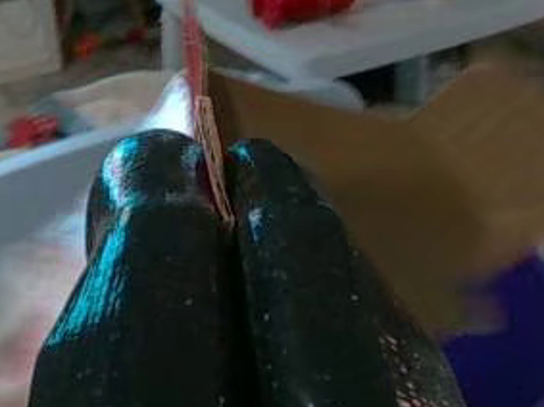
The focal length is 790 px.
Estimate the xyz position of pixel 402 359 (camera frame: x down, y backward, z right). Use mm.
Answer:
(12, -65, 10)

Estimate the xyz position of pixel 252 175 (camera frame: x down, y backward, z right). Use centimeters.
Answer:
(-0.3, -8.6, -0.2)

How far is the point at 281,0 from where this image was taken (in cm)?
120.0

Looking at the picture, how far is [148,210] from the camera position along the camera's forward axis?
72 mm

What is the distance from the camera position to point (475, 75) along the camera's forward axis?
0.172 meters

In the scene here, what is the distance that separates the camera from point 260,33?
121.2cm

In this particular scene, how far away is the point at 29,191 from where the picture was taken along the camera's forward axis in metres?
0.595

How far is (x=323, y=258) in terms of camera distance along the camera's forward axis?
2.76 inches

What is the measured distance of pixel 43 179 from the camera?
0.598 meters

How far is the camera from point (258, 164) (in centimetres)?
8.9

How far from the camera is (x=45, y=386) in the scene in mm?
62
